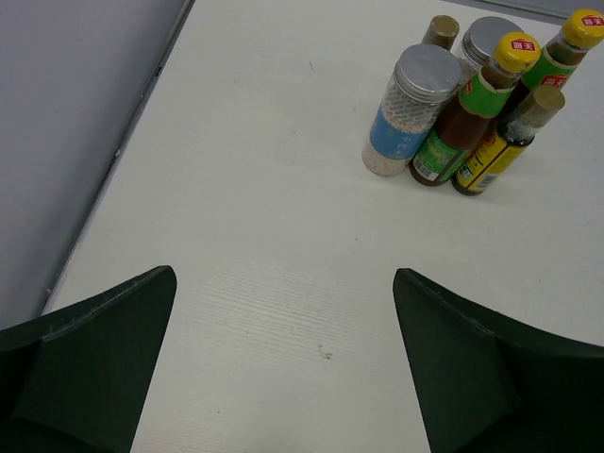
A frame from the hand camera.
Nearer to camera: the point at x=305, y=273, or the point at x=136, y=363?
the point at x=136, y=363

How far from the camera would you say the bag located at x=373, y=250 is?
not in view

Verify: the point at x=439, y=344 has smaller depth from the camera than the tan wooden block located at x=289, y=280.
not in frame

